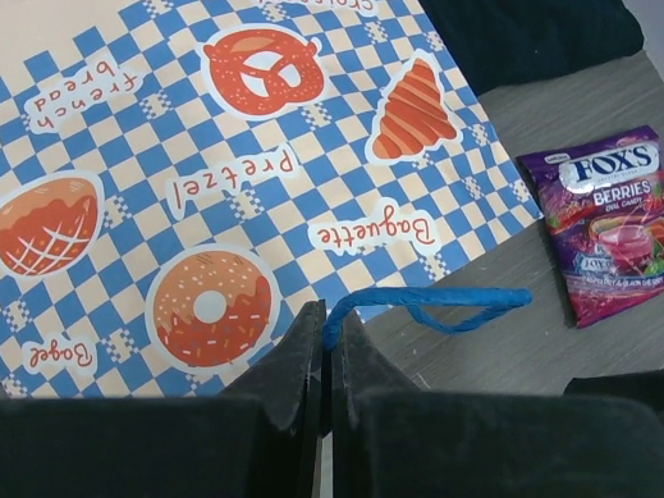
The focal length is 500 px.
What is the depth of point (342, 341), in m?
0.110
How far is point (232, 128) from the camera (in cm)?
21.6
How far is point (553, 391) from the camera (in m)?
0.434
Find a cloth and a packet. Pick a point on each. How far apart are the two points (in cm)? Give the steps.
Cloth: at (520, 14), depth ≈ 44.4 cm
Packet: at (603, 193), depth ≈ 43.6 cm
Gap in the image plane ≈ 17.6 cm
Depth gap = 44.4 − 43.6 = 0.8 cm
Straight-line distance = √(gap in the image plane² + depth gap²) = √(17.6² + 0.8²) = 17.6 cm
